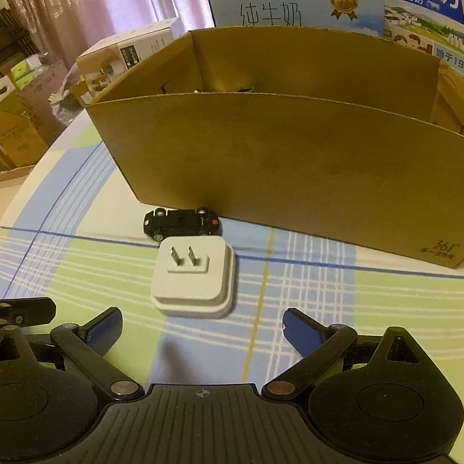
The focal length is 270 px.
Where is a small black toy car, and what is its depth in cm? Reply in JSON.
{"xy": [160, 223], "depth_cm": 23.0}
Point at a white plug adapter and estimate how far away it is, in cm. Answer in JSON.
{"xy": [194, 271], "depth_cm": 19.1}
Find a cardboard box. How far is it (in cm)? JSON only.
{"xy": [338, 150], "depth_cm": 13.4}
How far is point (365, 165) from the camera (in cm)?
13.2
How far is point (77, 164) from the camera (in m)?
0.363
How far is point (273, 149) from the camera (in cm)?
15.5
